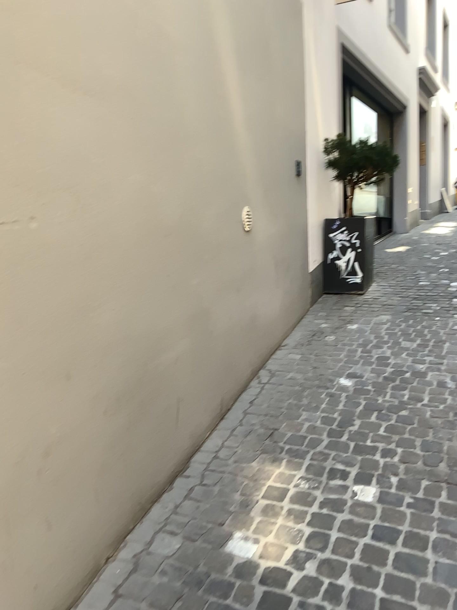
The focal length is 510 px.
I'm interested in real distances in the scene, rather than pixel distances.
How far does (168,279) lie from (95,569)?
3.73 ft

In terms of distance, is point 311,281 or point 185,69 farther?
point 311,281

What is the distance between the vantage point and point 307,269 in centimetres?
474

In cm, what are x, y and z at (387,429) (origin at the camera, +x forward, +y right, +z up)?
(248, 77, -61)

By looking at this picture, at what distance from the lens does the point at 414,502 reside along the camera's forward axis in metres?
1.94

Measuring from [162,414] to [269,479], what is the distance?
1.76ft

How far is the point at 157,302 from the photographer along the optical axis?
83.1 inches

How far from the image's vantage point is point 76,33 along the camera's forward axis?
1.61 m

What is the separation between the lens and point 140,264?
1984 mm

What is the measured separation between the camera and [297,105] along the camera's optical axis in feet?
14.2

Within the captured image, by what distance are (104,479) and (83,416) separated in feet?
0.90

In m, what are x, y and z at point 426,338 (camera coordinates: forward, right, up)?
(3.71, 1.44, -0.26)

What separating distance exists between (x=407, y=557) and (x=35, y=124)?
1781mm

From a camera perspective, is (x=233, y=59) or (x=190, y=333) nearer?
(x=190, y=333)

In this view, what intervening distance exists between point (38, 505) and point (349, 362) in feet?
7.73

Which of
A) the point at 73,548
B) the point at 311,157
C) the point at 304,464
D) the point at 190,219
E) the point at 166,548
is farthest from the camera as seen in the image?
the point at 311,157

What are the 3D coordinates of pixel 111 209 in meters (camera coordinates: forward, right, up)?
(1.80, -0.42, 0.33)

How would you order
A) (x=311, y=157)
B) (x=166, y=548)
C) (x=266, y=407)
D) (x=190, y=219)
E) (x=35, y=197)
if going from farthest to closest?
(x=311, y=157) → (x=266, y=407) → (x=190, y=219) → (x=166, y=548) → (x=35, y=197)

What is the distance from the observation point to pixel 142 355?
2008 millimetres

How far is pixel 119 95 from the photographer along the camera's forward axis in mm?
1835

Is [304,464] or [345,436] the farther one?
[345,436]

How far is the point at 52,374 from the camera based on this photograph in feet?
4.99

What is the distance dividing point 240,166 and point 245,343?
1.07 m
